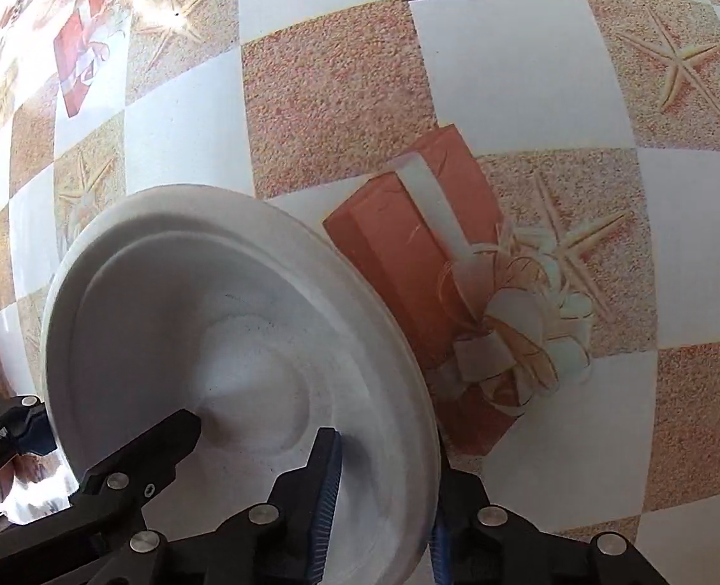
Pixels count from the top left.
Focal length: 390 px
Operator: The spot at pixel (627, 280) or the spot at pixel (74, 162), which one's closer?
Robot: spot at pixel (627, 280)
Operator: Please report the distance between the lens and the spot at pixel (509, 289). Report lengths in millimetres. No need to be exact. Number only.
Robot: 122
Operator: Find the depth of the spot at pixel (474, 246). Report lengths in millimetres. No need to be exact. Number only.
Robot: 123
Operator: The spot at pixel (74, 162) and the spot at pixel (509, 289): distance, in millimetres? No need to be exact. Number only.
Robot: 226
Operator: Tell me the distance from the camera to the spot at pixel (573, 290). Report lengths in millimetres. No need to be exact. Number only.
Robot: 116
